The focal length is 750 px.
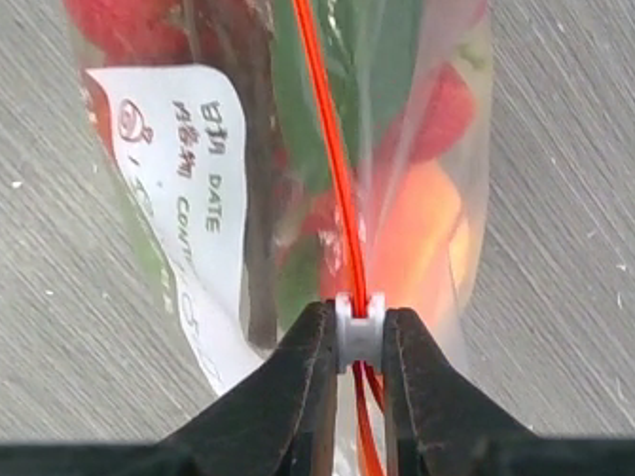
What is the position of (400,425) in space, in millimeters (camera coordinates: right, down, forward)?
(10, 22, 88)

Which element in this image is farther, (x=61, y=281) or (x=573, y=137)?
(x=573, y=137)

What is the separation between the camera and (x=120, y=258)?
1.118 feet

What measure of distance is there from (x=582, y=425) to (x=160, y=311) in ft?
0.745

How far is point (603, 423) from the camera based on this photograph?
390mm

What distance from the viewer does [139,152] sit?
0.589 ft

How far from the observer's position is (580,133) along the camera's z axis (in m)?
0.362

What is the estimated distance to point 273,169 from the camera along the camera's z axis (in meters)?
0.163

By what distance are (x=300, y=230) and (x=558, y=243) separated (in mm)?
242

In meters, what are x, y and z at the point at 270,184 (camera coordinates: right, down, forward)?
(-0.010, -0.012, 0.164)

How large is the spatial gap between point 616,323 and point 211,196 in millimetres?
284

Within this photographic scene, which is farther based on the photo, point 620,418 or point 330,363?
point 620,418

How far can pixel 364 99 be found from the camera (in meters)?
0.164

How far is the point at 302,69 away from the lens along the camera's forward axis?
0.510ft

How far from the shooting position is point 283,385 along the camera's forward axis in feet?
0.327

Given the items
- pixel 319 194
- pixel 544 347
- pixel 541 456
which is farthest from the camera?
pixel 544 347

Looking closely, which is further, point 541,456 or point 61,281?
point 61,281

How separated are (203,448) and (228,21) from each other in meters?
0.110

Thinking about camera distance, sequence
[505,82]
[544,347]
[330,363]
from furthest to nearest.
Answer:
[544,347] → [505,82] → [330,363]

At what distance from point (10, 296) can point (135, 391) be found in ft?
0.228

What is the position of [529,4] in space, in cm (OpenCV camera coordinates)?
(10.2, -11.2, 34.8)

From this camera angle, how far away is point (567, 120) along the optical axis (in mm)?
360

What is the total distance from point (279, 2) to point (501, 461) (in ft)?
0.453
